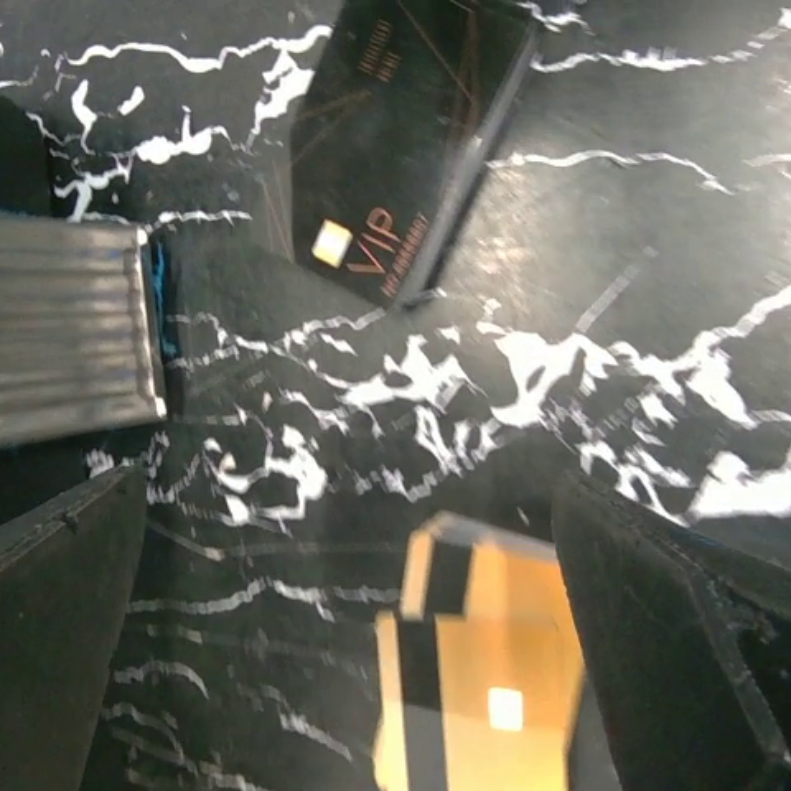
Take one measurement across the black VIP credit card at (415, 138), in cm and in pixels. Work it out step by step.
Physical span ≈ 5.6 cm
Opposite edges: (309, 90), (480, 168)
Span in the image = √((480 - 309)² + (168 - 90)²) = 188 px
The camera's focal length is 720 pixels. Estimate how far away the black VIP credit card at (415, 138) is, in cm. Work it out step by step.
Depth = focal length · physical span / span in the image = 720 · 5.6 / 188 = 21.4 cm
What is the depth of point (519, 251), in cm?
21.2
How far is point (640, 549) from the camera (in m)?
0.103
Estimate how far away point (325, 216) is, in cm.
21.1
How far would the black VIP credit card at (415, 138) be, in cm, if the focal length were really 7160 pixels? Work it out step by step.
Depth = focal length · physical span / span in the image = 7160 · 5.6 / 188 = 213.3 cm
